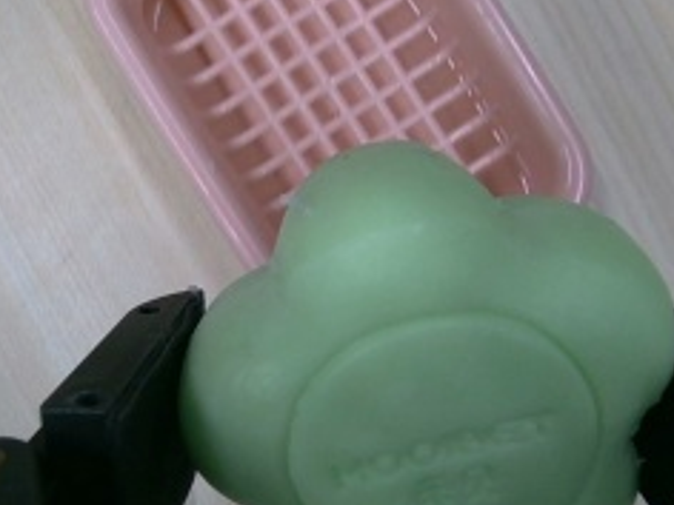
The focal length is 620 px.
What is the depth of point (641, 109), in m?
0.180
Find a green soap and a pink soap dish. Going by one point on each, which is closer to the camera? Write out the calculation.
Green soap: at (432, 363), depth ≈ 6.7 cm
Pink soap dish: at (304, 49), depth ≈ 16.5 cm
Depths: 6.7 < 16.5
Closer: green soap
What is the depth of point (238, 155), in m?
0.159
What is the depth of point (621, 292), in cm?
7.0
